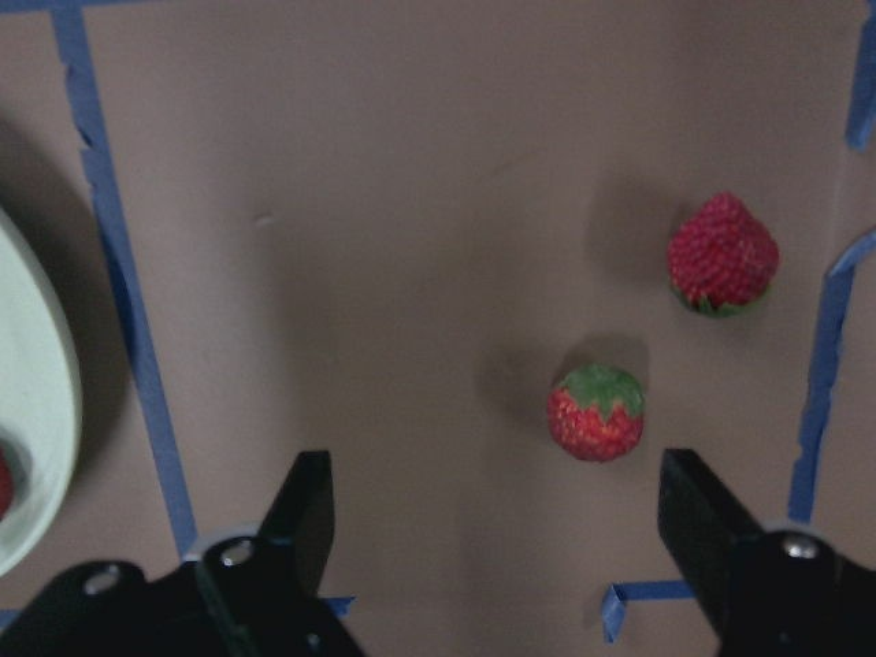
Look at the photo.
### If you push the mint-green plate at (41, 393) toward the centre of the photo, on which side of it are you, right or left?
left

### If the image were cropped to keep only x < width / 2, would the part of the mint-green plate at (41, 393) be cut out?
no

